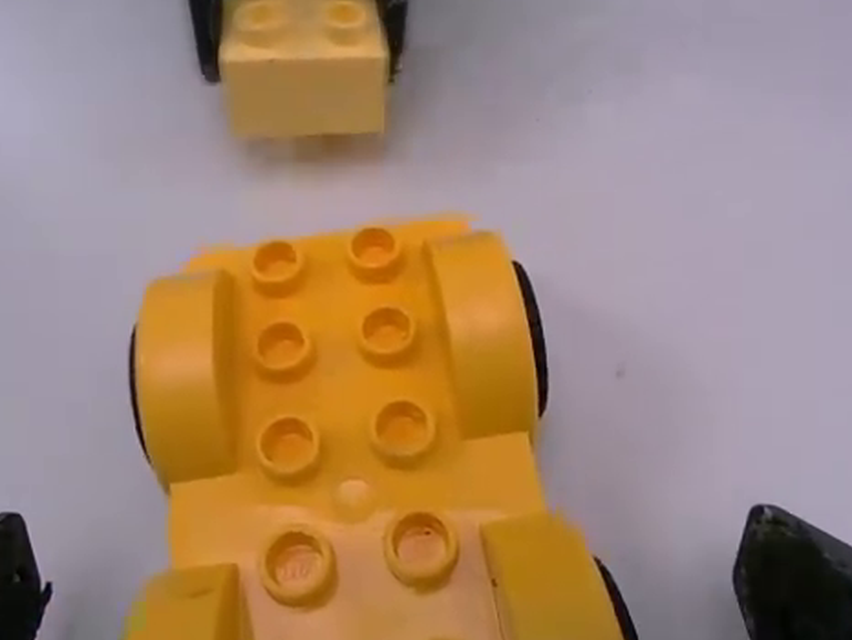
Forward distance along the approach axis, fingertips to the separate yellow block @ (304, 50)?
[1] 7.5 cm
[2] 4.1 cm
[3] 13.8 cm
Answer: [1] 7.5 cm
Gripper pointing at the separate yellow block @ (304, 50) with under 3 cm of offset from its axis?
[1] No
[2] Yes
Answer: [1] No
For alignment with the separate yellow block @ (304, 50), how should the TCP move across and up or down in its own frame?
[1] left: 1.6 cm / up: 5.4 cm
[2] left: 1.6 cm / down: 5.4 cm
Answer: [1] left: 1.6 cm / up: 5.4 cm
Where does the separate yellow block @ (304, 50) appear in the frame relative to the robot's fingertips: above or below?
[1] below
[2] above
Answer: [2] above
